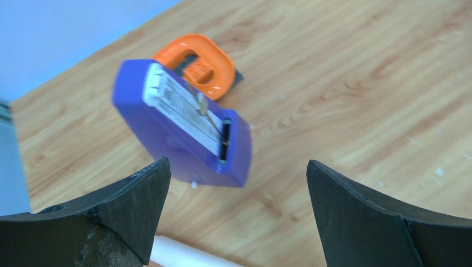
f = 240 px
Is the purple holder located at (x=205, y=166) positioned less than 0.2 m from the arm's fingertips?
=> Yes.
